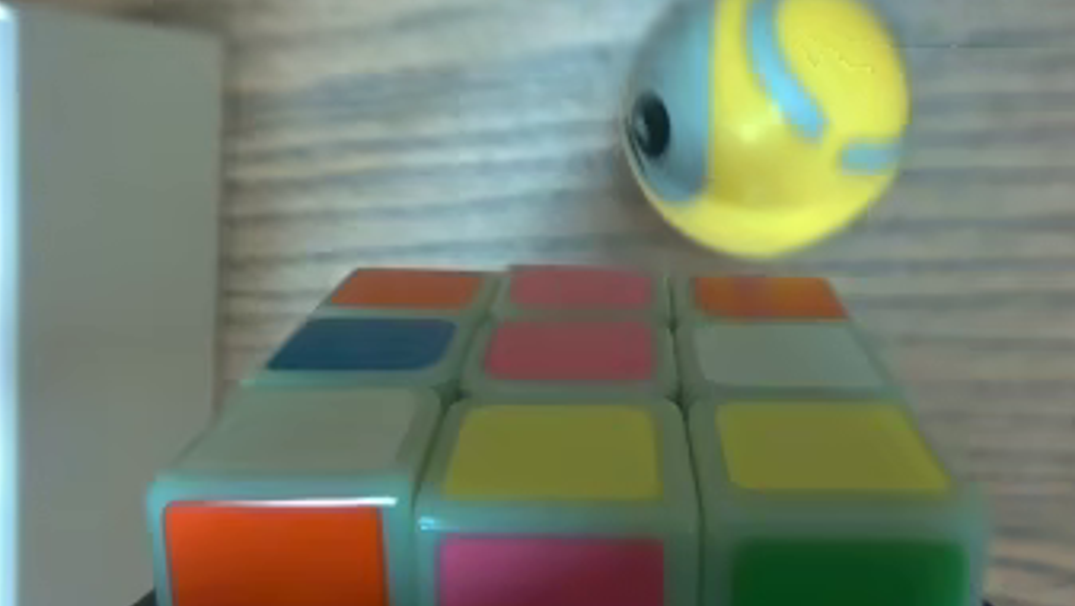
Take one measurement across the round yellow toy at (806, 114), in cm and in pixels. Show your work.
Physical span ~ 5.3 cm
Opposite edges: (626, 114), (907, 114)
Span in pixels = 907 - 626 = 281 px
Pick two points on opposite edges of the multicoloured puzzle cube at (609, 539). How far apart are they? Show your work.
Physical span ~ 5.4 cm
Opposite edges: (154, 539), (984, 539)
Span in pixels = 984 - 154 = 830 px
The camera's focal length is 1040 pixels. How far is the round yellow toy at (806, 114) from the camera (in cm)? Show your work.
Depth = focal length * physical span / span in pixels = 1040 * 5.3 / 281 = 19.6 cm
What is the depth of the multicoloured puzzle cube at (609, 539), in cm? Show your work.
Depth = focal length * physical span / span in pixels = 1040 * 5.4 / 830 = 6.8 cm
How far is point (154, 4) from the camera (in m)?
0.259
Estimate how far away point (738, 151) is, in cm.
19.1
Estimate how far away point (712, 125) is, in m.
0.192
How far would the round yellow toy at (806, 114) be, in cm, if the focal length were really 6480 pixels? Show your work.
Depth = focal length * physical span / span in pixels = 6480 * 5.3 / 281 = 122.2 cm
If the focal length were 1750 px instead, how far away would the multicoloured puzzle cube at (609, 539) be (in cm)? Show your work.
Depth = focal length * physical span / span in pixels = 1750 * 5.4 / 830 = 11.4 cm
